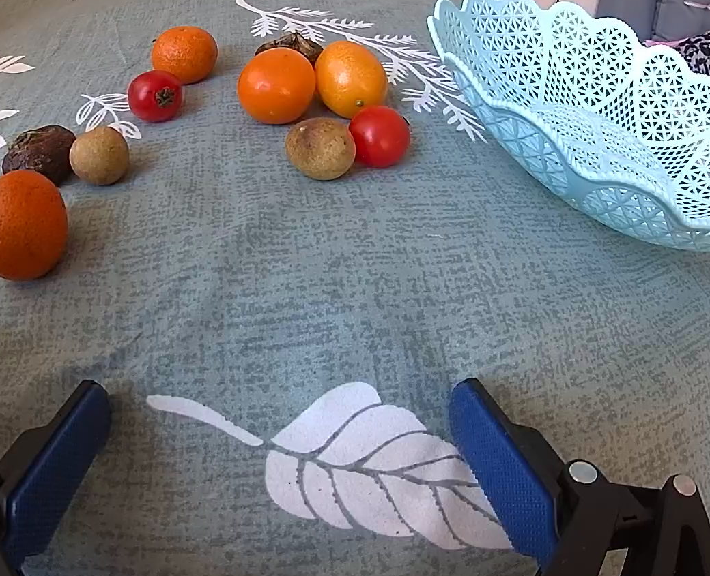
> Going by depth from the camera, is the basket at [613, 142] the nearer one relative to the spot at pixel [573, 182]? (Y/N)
N
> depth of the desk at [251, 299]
Approx. 4.9in
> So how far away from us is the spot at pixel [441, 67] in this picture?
Approx. 9.8in
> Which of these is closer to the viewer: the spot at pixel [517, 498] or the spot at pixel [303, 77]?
The spot at pixel [517, 498]
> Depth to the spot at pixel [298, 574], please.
Approx. 3.1in
